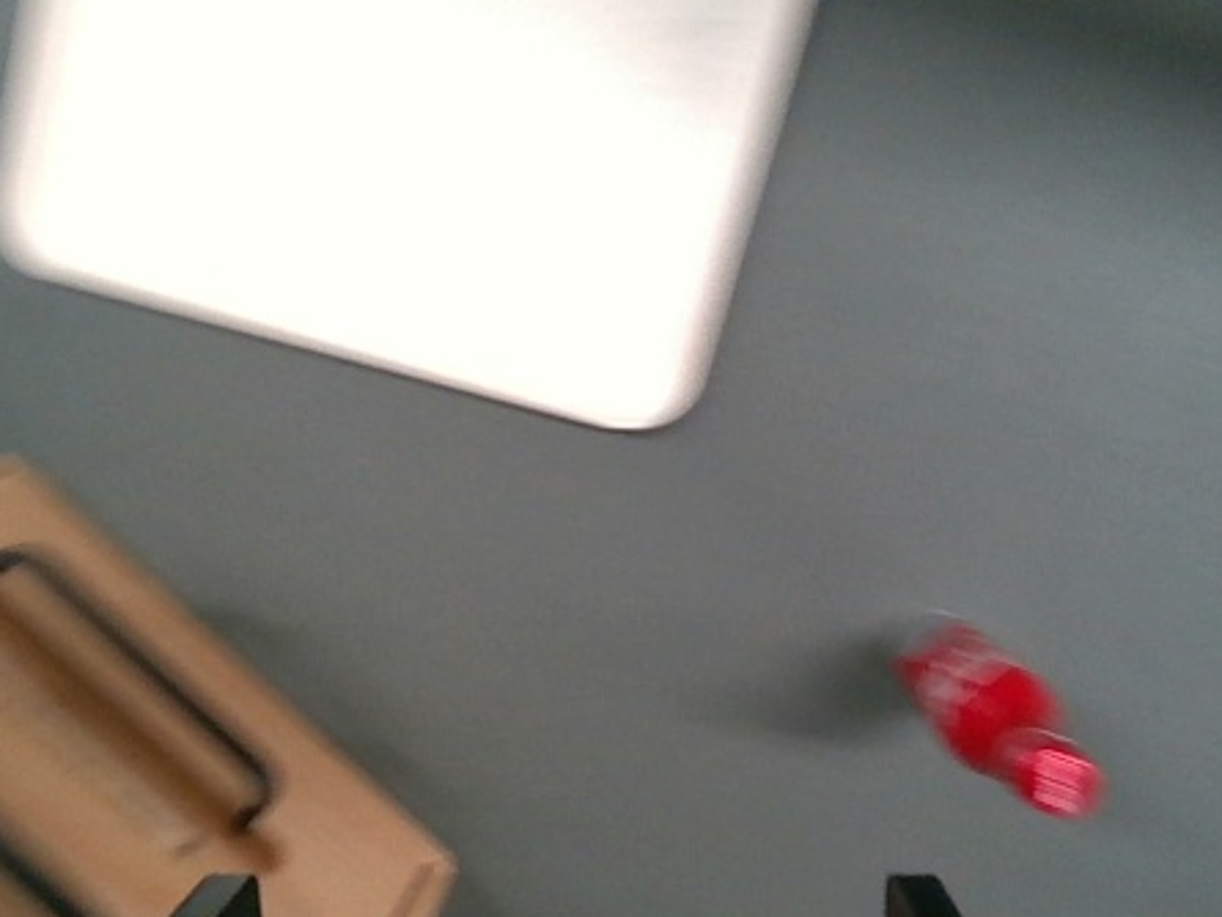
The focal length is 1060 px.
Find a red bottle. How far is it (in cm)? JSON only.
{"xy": [995, 712], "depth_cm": 46.6}
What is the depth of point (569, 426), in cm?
58.0
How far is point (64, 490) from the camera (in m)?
0.595
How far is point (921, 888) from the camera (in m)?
0.133
